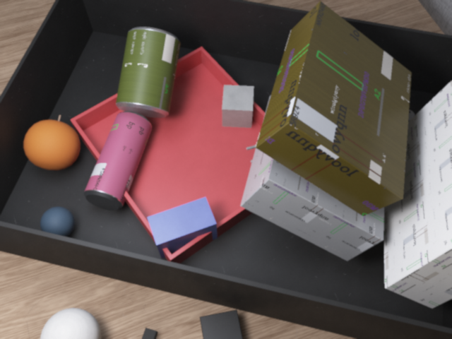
[INFO] Euclidean the block seen at (182, 225)–the can seen at (118, 161) (centimetres): 13
[INFO] depth of the box seen at (340, 113) (centimetres): 51
[INFO] the block seen at (182, 225) z distance from camera (centimetres): 60
[INFO] the can seen at (118, 161) distance from lens (centimetres): 64
